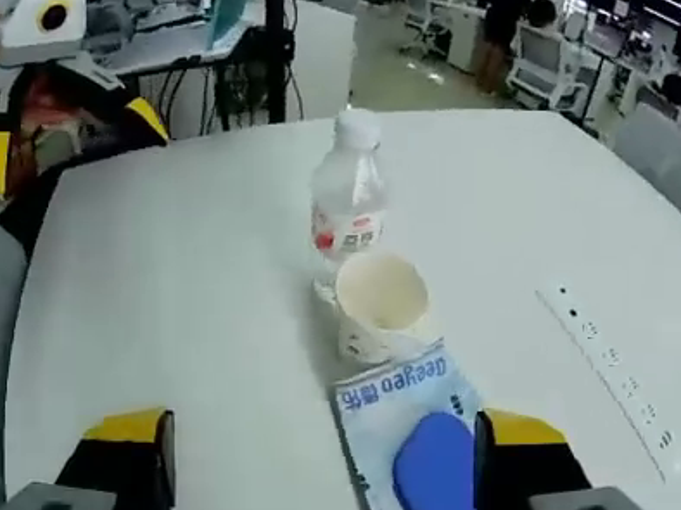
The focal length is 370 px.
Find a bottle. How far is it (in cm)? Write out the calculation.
Position in the image: (350, 189)
Endpoints: (313, 204), (386, 204)
Apparent span = 386 - 313 = 73 px
Physical span ~ 5.4 cm
Distance = focal length * physical span / apparent span = 370 * 5.4 / 73 = 27.4 cm
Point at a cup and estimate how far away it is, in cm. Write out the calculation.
Position in the image: (388, 289)
Endpoints: (338, 309), (428, 304)
Apparent span = sqrt((428 - 338)**2 + (309 - 304)**2) = 90 px
Physical span ~ 6.3 cm
Distance = focal length * physical span / apparent span = 370 * 6.3 / 90 = 25.9 cm
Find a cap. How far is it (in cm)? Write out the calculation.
Position in the image: (356, 125)
Endpoints: (336, 128), (379, 128)
Apparent span = 379 - 336 = 43 px
Physical span ~ 2.9 cm
Distance = focal length * physical span / apparent span = 370 * 2.9 / 43 = 25.0 cm
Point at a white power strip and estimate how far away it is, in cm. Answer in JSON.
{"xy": [571, 313], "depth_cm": 33.2}
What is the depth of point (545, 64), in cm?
195.2
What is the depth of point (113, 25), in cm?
227.8
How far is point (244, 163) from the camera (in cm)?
51.6
